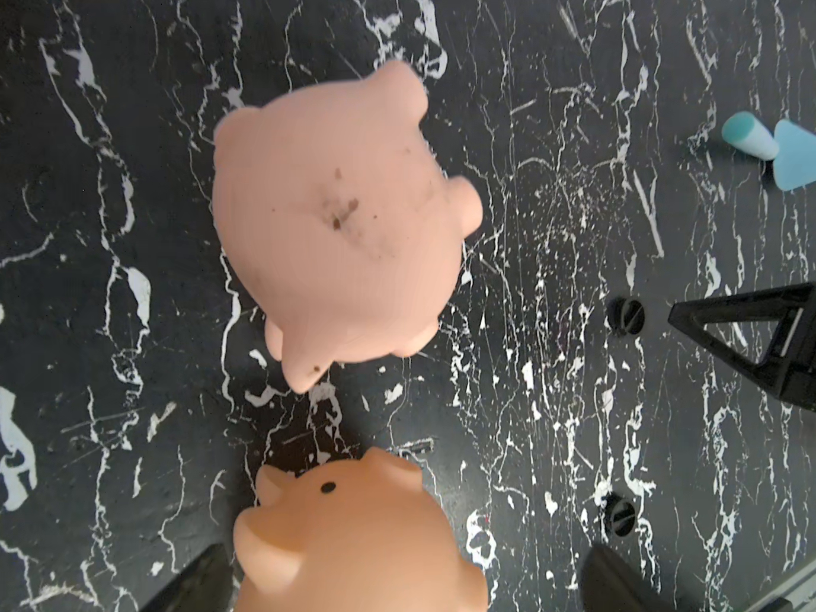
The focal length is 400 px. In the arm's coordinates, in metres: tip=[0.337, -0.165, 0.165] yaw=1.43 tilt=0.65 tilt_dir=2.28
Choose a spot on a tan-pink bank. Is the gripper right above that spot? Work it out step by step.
Tan-pink bank: at (342, 219)
Where the gripper would land: (292, 435)
Offset right in the image ~ -0.002 m
Offset up in the image ~ 0.092 m
Image right, in the arm's axes = (cos(yaw), sin(yaw)) = (cos(1.43), sin(1.43)) = (0.140, 0.990)
Image up, in the arm's axes = (-sin(yaw), cos(yaw)) = (-0.990, 0.140)
Move = offset right * image right + offset up * image up = -0.002 * (0.140, 0.990) + 0.092 * (-0.990, 0.140) = (-0.091, 0.011) m
Goal = tip + move = (0.337, -0.165) + (-0.091, 0.011) = (0.246, -0.154) m
Distance to move = sqrt((-0.091)**2 + 0.011**2) = 0.092 m
Lined up (within 0.02 m)? 0.092 >= 0.02, so no
